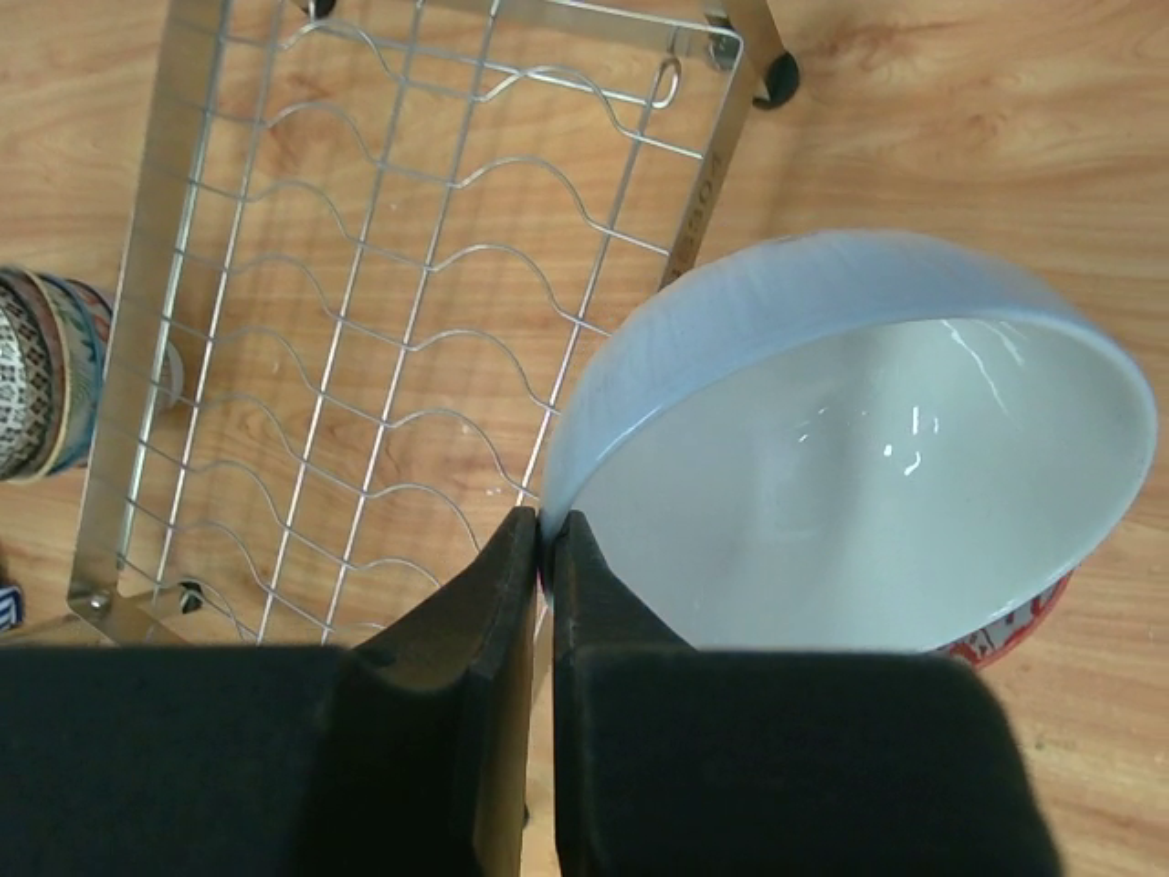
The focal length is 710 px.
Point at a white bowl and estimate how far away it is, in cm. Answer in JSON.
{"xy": [853, 439], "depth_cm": 18.1}
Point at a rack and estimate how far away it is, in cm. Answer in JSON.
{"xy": [408, 205], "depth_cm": 38.1}
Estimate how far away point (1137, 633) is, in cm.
26.2
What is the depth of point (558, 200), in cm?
34.5
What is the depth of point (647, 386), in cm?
12.1
